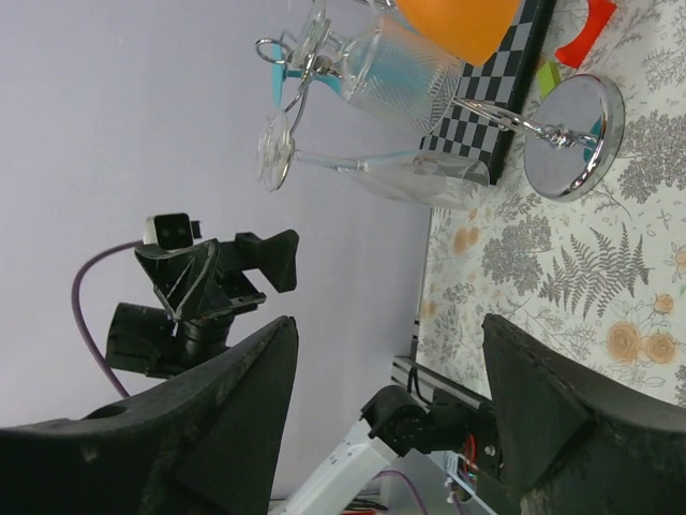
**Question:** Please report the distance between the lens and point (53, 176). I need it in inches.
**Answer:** 32.0

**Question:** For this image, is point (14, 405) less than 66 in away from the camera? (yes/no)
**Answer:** Yes.

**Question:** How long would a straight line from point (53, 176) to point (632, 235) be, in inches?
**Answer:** 33.8

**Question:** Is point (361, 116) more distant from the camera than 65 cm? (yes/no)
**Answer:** Yes.

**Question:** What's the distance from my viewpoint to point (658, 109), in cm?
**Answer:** 41.5

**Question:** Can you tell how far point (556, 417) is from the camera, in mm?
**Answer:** 77

